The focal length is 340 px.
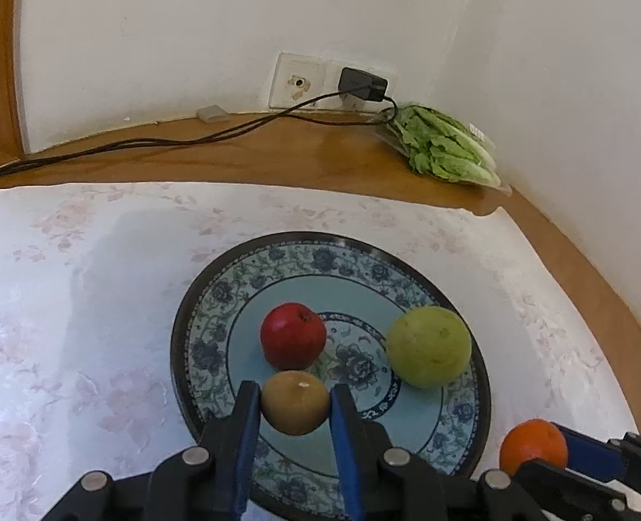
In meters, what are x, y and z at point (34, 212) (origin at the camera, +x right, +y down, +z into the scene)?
(-0.219, -0.047, 0.191)

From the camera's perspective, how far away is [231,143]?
356mm

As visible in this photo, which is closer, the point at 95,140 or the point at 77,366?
the point at 77,366

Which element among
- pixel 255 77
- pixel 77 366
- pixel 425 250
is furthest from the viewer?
pixel 255 77

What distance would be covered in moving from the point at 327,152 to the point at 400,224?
0.149m

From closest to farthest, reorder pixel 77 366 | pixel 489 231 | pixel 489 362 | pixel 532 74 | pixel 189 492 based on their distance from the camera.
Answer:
pixel 189 492 → pixel 77 366 → pixel 489 362 → pixel 489 231 → pixel 532 74

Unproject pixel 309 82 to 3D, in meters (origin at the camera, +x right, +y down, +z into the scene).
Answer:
(-0.012, -0.276, 0.467)

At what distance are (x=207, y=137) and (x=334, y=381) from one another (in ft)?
0.985

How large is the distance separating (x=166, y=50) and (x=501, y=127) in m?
0.624

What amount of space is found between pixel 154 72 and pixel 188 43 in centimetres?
5.3

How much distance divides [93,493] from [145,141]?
0.343 meters

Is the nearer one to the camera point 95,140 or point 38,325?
point 38,325

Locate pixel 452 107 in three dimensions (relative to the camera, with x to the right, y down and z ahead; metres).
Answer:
(0.300, -0.351, 0.665)

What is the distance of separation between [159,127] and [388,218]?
0.286m

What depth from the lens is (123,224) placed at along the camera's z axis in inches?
8.28

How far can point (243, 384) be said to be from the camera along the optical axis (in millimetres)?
108

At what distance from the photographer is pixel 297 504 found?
0.341 ft

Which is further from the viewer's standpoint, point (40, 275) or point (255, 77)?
point (255, 77)

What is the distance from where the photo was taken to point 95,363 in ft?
0.430

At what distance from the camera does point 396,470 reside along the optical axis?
0.069 m

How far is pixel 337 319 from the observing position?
19.4 centimetres

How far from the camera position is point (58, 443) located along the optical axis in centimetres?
9.6

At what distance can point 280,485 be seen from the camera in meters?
0.111
